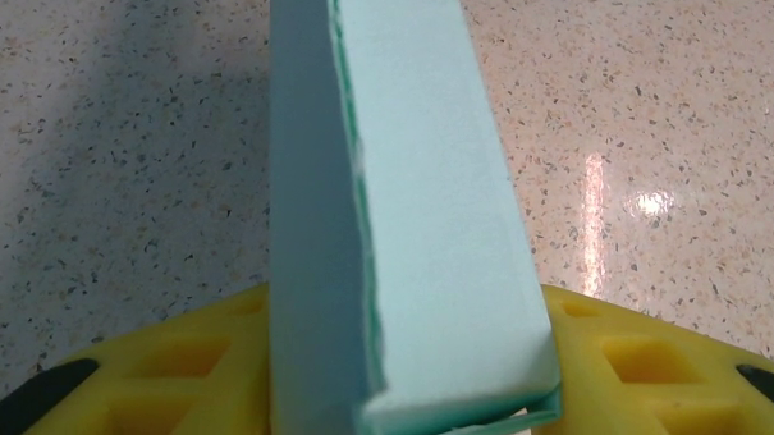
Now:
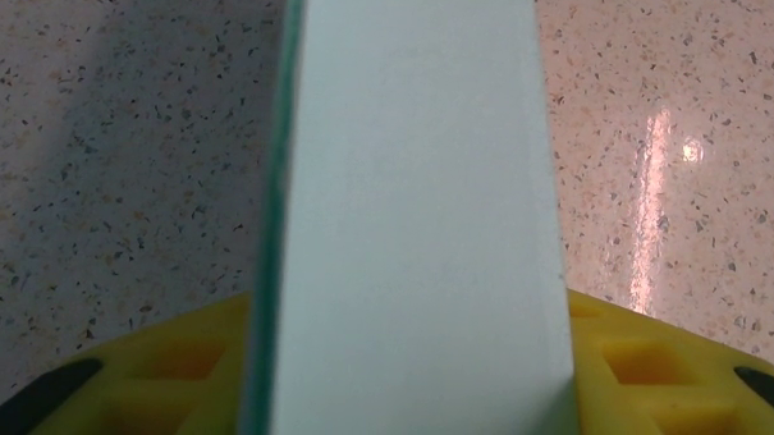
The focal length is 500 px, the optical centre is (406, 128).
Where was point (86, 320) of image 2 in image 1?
[37, 355]
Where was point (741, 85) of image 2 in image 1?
[630, 113]
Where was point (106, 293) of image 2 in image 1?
[58, 327]
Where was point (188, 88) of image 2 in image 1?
[143, 135]
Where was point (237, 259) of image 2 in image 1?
[187, 286]
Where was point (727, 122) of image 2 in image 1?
[620, 144]
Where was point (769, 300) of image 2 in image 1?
[667, 293]
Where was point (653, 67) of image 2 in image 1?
[555, 101]
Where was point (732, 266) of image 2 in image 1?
[634, 267]
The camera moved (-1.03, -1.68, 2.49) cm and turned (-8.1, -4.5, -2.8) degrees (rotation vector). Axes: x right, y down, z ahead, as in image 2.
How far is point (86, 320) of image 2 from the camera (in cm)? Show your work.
Same point in image 1: (37, 355)
Lens distortion: small
With the camera's turn undone = (37, 355) rotated by (8.1, 4.5, 2.8) degrees = (102, 250)
Parallax in y = 250 - 320 = -70 px
Pixels from centre = 250 - 128 = 122 px
Depth = (focal length × move down - pixels from centre × move ahead) / parallax = (500 × (-1.68) - 122 × 2.49) / (-70) = (-840 - 303.78) / (-70) = -1143.78 / (-70) = 16.3 cm
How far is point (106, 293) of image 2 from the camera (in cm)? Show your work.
Same point in image 1: (58, 327)
Lens distortion: small
With the camera's turn undone = (58, 327) rotated by (8.1, 4.5, 2.8) degrees = (119, 227)
Parallax in y = 227 - 293 = -66 px
Pixels from centre = 227 - 128 = 99 px
Depth = (focal length × move down - pixels from centre × move ahead) / parallax = (500 × (-1.68) - 99 × 2.49) / (-66) = (-840 - 246.51) / (-66) = -1086.51 / (-66) = 16.5 cm
